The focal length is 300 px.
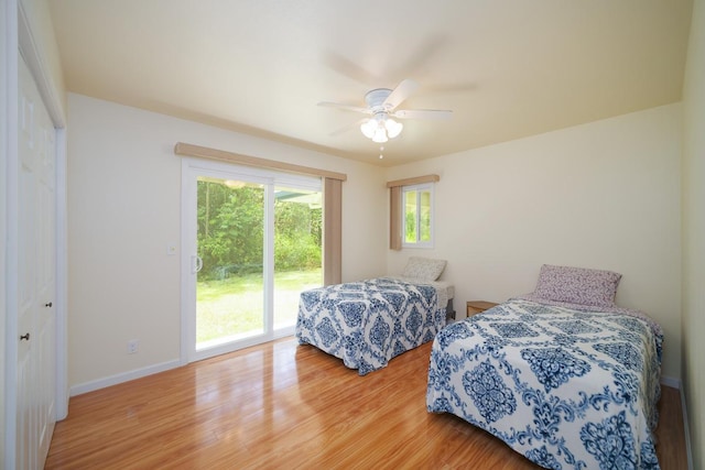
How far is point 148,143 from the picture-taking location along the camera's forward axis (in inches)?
110

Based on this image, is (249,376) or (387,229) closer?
(249,376)

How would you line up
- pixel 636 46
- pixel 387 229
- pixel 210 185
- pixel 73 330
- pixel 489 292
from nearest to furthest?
pixel 636 46
pixel 73 330
pixel 210 185
pixel 489 292
pixel 387 229

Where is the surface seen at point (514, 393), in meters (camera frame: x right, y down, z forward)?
(0.97, 0.94, 1.76)

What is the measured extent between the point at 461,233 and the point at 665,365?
2.26 meters

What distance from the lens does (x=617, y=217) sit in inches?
114

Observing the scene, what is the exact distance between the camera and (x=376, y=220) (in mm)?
4879

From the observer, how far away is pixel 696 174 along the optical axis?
155cm

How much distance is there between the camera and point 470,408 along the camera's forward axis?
1.96 metres

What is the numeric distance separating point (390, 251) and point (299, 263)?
169 cm

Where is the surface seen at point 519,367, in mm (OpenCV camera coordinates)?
(990, 784, 1755)

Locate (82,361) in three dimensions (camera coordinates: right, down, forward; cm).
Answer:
(-225, 105, 246)

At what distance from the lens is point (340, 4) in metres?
1.49

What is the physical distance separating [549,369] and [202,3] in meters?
2.69

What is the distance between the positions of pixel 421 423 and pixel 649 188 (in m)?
2.91

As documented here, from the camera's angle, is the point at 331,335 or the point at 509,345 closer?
the point at 509,345

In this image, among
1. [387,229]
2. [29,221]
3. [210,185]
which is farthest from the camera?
[387,229]

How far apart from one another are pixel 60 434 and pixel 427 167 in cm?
458

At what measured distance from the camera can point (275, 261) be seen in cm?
374

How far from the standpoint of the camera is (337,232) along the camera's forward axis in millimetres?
4180

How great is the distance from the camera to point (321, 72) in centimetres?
209

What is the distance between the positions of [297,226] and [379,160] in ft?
5.35

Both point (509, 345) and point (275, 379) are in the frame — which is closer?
point (509, 345)
